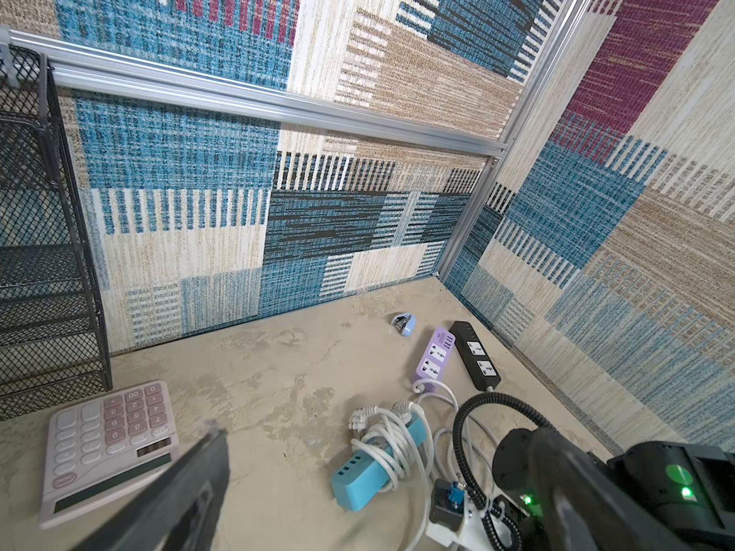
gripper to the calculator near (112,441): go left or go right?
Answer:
Left
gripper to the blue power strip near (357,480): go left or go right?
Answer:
Left
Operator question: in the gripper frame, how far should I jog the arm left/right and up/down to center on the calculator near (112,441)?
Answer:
321 mm left / 251 mm down
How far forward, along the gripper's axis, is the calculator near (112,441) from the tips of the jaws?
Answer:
178 mm
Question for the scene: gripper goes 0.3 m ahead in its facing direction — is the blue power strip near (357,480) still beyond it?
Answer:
Nope
